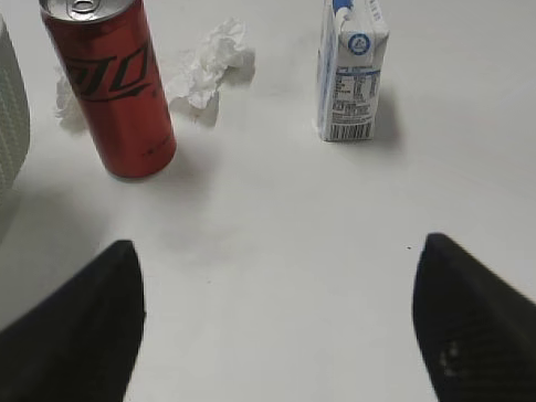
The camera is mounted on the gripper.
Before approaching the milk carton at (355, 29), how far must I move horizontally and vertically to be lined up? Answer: right 0.051 meters, then up 0.012 meters
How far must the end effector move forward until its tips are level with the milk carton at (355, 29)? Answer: about 0.247 meters
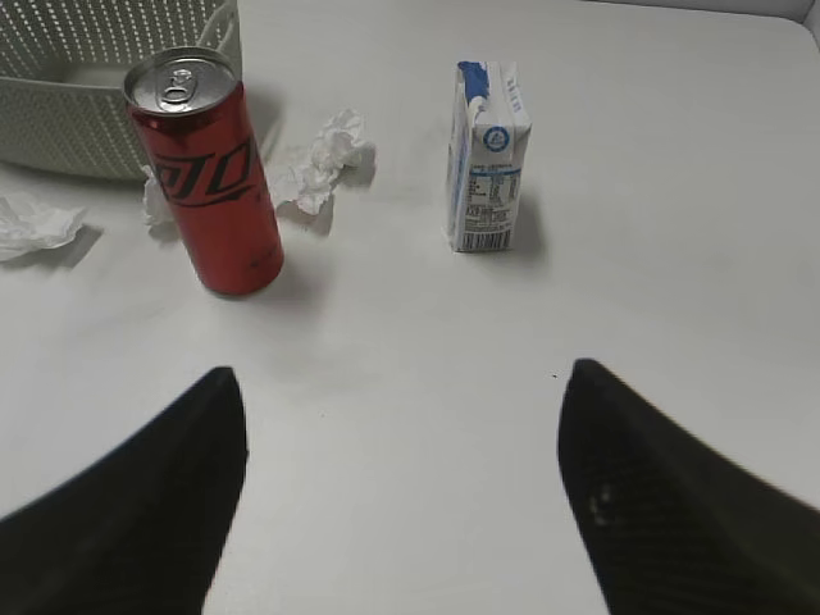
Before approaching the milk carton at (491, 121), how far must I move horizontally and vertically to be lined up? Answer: right 0.051 meters, then up 0.012 meters
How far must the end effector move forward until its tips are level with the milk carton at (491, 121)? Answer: about 0.247 meters
